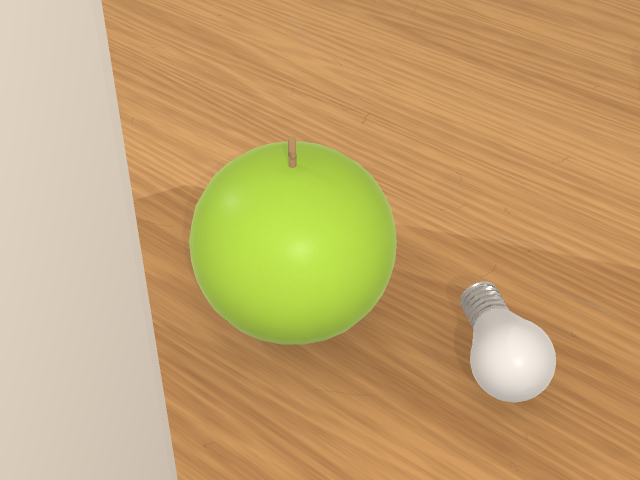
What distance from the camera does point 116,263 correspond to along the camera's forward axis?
165 millimetres

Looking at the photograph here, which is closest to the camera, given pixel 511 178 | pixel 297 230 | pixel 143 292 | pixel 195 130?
pixel 143 292

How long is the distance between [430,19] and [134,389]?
0.359 meters

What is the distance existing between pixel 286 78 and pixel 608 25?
18.3 cm

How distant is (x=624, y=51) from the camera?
0.471 metres

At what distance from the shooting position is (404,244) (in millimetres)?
353

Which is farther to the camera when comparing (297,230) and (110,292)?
(297,230)

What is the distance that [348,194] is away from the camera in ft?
0.919

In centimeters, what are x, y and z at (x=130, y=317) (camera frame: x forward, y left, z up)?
(17.6, 3.7, -1.5)

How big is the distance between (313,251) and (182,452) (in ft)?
0.243

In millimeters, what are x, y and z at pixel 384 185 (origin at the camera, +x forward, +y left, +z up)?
(382, -27, 23)

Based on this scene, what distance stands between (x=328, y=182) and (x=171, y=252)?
9.3cm

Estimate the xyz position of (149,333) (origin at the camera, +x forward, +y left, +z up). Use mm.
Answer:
(197, 37, -20)

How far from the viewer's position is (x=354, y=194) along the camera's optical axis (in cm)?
28.1

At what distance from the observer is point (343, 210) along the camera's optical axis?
0.276 meters

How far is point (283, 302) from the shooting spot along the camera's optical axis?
0.903 feet

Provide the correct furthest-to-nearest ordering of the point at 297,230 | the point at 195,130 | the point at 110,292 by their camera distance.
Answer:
the point at 195,130 > the point at 297,230 > the point at 110,292

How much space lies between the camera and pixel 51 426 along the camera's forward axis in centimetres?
15.2

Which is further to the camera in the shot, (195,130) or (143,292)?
(195,130)

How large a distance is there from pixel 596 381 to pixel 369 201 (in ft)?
0.322

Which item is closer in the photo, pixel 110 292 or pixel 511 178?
pixel 110 292

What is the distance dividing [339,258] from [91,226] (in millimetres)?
130

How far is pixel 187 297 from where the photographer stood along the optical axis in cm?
32.9
